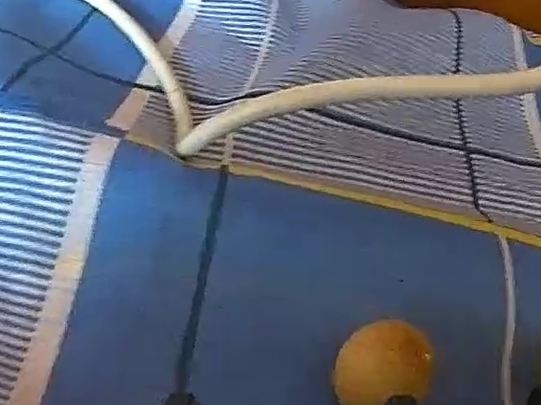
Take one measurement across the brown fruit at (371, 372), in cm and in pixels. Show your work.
Real span: about 2.8 cm
Opposite edges: (333, 393), (431, 342)
Span in the image = sqrt((431 - 333)^2 + (393 - 342)^2) = 110 px
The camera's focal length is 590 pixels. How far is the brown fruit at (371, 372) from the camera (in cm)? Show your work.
Distance from the camera = focal length * real span / span in the image = 590 * 2.8 / 110 = 15.0 cm
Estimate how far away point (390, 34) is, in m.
0.249
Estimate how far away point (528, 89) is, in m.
0.138
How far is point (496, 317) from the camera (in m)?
0.175
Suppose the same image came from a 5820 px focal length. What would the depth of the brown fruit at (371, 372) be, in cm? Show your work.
Distance from the camera = focal length * real span / span in the image = 5820 * 2.8 / 110 = 148.1 cm
